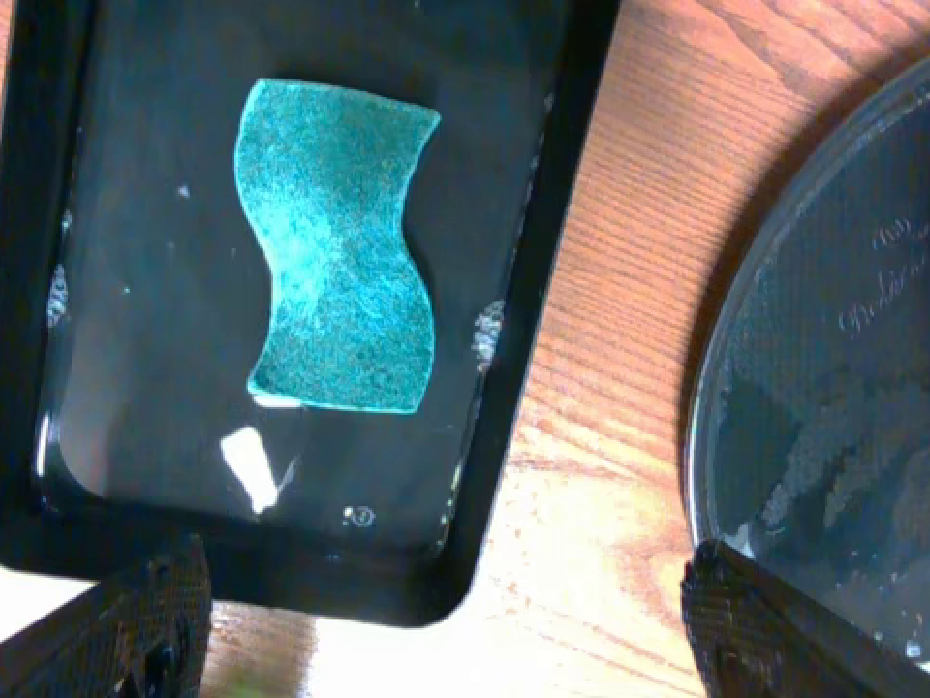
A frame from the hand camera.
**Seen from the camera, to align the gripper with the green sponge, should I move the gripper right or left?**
Left

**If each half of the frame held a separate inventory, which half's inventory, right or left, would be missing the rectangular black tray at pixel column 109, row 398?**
Right

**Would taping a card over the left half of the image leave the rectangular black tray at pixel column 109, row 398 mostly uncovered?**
No

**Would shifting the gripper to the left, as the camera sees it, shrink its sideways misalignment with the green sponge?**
Yes

